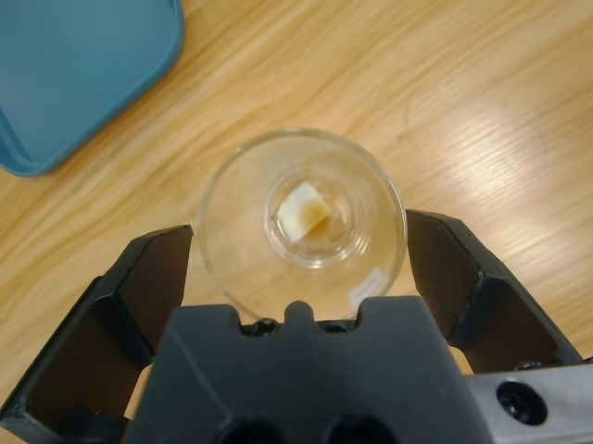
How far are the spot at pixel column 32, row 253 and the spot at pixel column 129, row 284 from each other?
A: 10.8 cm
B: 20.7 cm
B
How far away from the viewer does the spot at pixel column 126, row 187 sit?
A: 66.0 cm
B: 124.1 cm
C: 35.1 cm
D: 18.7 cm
D
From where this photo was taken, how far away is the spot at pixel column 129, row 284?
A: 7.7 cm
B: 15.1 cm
A
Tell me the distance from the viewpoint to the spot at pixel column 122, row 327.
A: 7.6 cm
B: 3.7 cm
A
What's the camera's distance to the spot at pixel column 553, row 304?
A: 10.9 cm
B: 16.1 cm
B
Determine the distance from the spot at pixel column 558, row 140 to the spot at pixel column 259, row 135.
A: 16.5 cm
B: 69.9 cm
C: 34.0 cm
A
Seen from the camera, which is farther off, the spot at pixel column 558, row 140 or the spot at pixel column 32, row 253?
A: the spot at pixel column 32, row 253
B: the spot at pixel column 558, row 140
A
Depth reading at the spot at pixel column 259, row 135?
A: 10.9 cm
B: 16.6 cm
B
